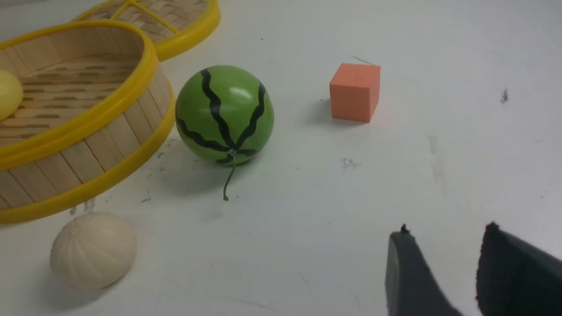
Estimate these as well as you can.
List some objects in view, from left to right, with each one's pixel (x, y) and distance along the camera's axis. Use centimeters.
yellow toy food: [11, 91], 37.7 cm
round bamboo steamer basket: [98, 102], 37.8 cm
round bamboo steamer basket: [174, 27], 50.2 cm
green toy watermelon: [225, 115], 28.4 cm
orange cube: [354, 88], 32.6 cm

